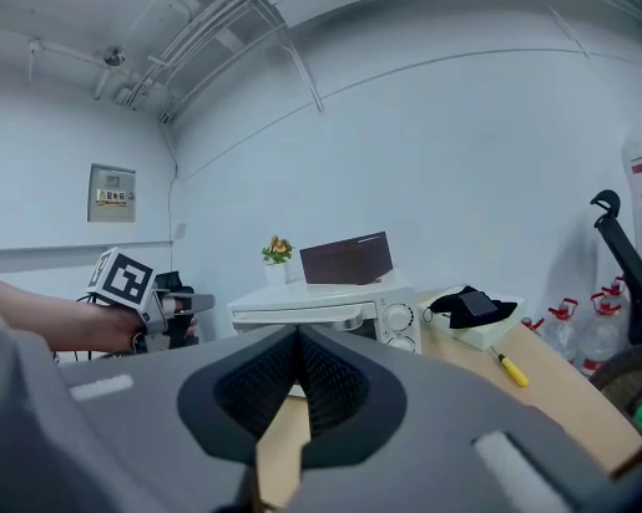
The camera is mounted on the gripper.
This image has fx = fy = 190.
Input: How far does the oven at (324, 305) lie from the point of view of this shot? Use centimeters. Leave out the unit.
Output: 36.4
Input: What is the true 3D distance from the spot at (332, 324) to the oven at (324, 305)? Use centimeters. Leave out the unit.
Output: 5.5
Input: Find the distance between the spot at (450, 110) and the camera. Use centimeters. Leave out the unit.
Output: 82.4
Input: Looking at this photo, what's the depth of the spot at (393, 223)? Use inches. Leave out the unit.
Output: 41.0
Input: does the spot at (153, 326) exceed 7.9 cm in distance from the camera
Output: yes
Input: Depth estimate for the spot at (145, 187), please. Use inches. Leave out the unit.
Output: 52.7
